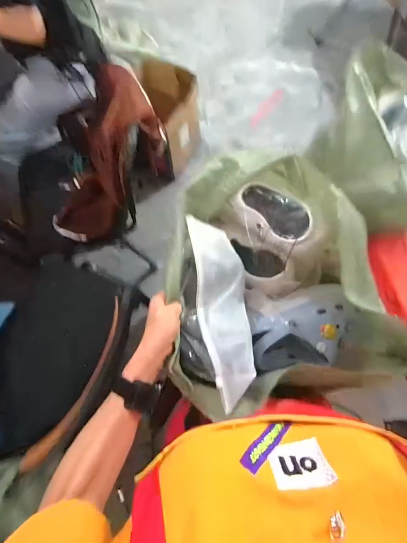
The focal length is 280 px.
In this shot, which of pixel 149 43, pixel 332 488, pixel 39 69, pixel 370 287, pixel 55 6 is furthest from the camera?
pixel 149 43

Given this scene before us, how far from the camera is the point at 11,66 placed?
1.04 meters

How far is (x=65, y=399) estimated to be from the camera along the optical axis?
122.7cm

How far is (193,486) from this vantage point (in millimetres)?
209

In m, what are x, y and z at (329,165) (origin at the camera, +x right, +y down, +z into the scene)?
(0.440, -0.373, 0.968)

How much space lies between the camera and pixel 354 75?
87.5 cm

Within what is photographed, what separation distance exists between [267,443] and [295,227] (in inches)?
13.20

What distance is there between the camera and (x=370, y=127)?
906 mm

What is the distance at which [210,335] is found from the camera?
1.349 ft

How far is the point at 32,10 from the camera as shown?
83.0 centimetres

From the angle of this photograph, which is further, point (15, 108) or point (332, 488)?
point (15, 108)

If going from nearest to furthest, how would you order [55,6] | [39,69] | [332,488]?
1. [332,488]
2. [55,6]
3. [39,69]

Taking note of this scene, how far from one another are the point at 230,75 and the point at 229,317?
94.50 inches

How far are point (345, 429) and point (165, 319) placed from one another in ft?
0.82

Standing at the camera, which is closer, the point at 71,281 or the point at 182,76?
the point at 71,281

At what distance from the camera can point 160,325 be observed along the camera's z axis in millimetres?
406

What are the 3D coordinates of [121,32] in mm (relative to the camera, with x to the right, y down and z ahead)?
(-611, -1782, 2030)

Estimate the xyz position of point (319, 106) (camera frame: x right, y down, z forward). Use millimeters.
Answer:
(872, -1249, 2074)

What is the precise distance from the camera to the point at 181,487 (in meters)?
0.21

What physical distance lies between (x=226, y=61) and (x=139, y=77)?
3.654 ft

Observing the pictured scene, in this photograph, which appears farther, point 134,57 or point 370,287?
point 134,57

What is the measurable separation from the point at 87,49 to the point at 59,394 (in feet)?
4.73

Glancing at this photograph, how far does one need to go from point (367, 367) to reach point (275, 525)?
17.02 inches
